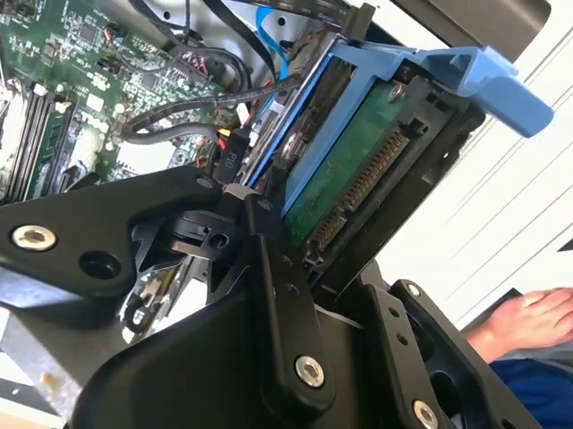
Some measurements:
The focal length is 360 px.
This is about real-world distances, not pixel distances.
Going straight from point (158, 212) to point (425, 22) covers 14.3 cm.
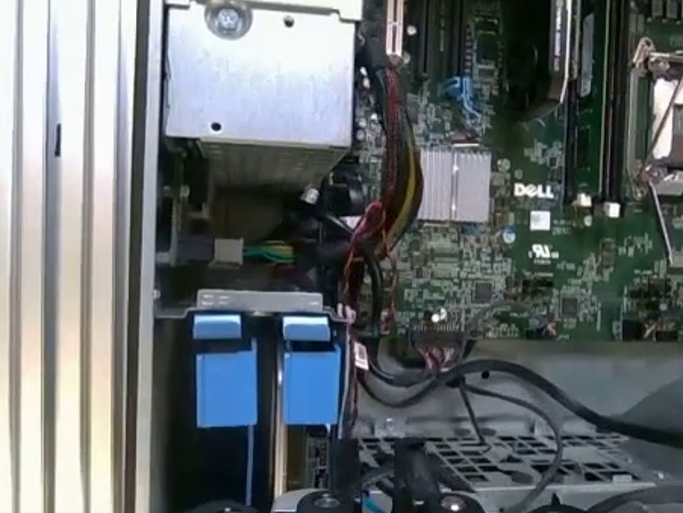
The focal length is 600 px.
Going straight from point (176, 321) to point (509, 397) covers 24.8 cm.
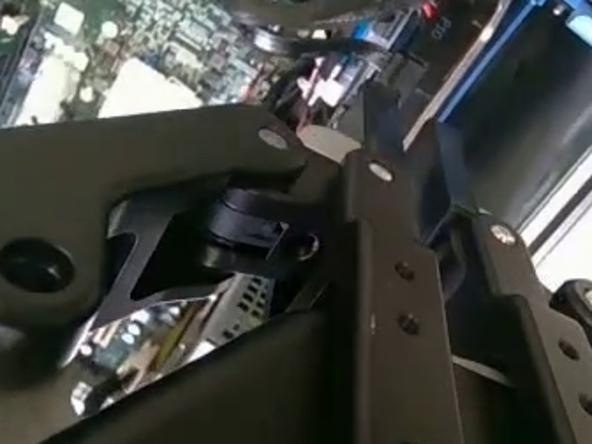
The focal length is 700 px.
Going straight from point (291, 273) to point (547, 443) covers 4.9 cm.
